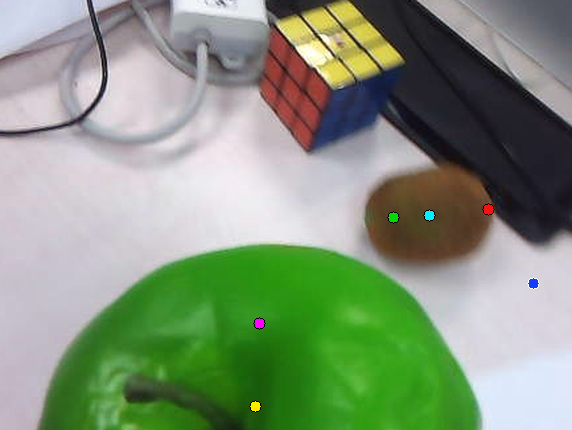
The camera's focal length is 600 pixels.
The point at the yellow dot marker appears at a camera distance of nine centimetres.
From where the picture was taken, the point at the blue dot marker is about thirty-five centimetres away.
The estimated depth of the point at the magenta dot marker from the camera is nine centimetres.
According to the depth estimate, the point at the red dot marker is thirty-one centimetres from the camera.
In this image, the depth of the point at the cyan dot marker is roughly thirty centimetres.
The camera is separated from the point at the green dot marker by thirty-one centimetres.
